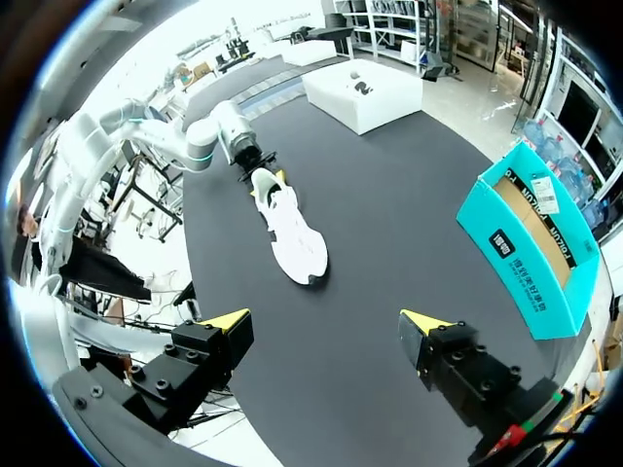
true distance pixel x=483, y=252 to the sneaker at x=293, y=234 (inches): 17.3
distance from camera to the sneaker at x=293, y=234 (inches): 17.1
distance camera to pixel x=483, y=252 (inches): 14.6
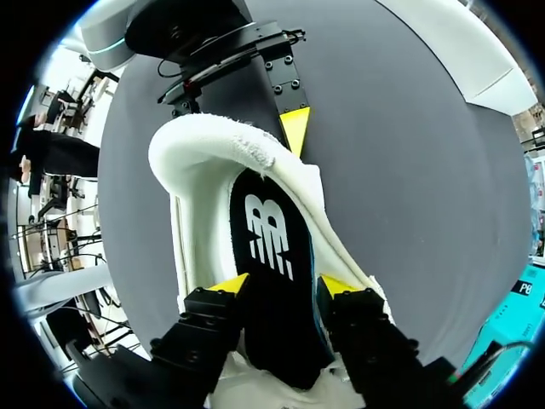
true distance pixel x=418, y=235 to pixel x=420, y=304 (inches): 3.4
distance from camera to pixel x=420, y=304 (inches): 5.5
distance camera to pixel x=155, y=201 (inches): 7.0
